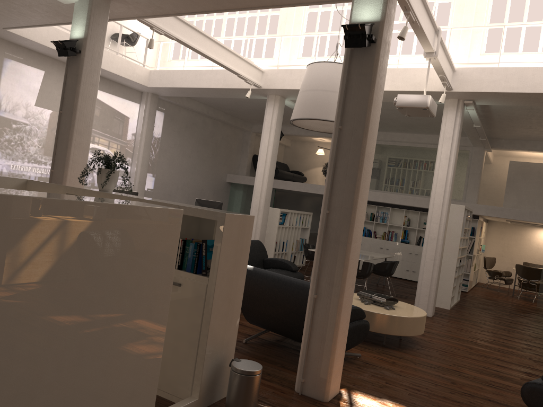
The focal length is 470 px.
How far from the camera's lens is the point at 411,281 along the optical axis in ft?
54.5

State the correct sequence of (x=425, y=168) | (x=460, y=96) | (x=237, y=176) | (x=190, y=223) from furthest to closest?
1. (x=237, y=176)
2. (x=425, y=168)
3. (x=460, y=96)
4. (x=190, y=223)

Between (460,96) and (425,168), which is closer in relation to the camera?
(460,96)

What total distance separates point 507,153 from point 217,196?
11822 mm

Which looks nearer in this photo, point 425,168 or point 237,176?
point 425,168

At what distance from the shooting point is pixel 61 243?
2927 millimetres

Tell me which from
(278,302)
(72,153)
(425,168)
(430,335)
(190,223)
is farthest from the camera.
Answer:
(425,168)

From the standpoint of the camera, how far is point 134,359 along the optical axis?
3.63 m

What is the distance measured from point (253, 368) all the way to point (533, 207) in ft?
47.9

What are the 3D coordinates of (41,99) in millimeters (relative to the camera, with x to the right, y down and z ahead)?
(-6046, -2720, 12340)

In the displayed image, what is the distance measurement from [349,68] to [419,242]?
1255cm

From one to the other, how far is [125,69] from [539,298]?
47.1 feet

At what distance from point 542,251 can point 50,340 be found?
1984 centimetres

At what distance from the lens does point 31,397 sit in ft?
9.46

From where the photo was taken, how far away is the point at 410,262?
16721mm

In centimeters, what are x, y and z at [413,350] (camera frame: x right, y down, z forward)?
(235, 242, 776)

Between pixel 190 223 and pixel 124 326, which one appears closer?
pixel 124 326

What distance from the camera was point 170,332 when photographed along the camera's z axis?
4673mm

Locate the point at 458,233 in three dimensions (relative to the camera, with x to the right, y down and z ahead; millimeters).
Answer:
(4808, 769, 12062)

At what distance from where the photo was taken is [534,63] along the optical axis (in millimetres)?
9480

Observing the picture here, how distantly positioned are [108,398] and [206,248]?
1.60 m

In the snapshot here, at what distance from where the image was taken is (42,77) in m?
12.3

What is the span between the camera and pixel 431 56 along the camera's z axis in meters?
8.08
